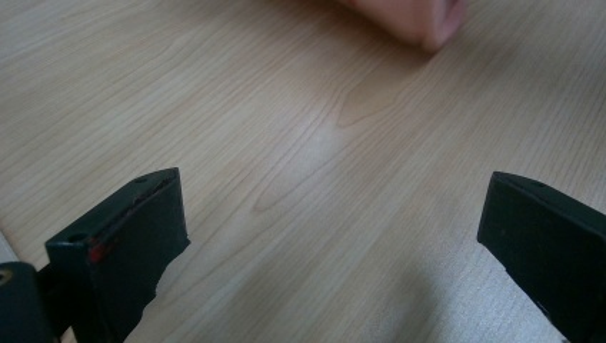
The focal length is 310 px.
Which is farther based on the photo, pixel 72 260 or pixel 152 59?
pixel 152 59

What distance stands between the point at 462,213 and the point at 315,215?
2.39 inches

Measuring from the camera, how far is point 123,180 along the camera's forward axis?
14.7 centimetres

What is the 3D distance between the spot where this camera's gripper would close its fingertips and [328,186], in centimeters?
2.5

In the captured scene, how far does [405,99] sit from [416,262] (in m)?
0.09

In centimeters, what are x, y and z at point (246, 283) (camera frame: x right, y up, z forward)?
(-2.2, -4.3, 11.8)

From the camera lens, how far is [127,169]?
0.15m

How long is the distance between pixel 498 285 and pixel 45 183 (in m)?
0.20

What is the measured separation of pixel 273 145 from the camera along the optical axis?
6.02 inches

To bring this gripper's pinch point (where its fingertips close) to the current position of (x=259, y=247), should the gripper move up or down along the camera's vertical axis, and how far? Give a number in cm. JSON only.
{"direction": "down", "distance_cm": 2.3}

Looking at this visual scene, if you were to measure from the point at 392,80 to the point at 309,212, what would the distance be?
0.09 metres

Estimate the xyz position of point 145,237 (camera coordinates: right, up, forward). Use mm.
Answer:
(-36, -15, 71)

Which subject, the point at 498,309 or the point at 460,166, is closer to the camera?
the point at 498,309

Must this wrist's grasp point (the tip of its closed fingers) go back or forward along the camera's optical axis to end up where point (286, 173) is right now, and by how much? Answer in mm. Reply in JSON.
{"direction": "forward", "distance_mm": 30}

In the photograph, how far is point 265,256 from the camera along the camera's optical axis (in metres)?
0.12

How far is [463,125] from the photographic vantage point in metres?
0.15

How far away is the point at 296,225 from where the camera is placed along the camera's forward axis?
0.13 m

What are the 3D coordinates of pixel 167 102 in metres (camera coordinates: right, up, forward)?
(-0.076, 0.039, 0.174)

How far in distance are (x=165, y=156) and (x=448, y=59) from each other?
0.539 ft

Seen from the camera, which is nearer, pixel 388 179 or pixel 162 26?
pixel 388 179

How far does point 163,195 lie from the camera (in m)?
0.08

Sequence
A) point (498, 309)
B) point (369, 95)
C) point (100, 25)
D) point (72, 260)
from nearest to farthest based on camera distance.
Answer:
point (72, 260) < point (498, 309) < point (369, 95) < point (100, 25)

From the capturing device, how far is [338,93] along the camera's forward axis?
0.553 feet

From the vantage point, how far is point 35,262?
128 mm

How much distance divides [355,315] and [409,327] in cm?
1.9

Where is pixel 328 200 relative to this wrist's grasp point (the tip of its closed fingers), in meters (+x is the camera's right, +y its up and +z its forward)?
(0.001, -0.005, 0.021)

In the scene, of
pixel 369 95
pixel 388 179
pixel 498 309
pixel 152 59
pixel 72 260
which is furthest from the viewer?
pixel 152 59
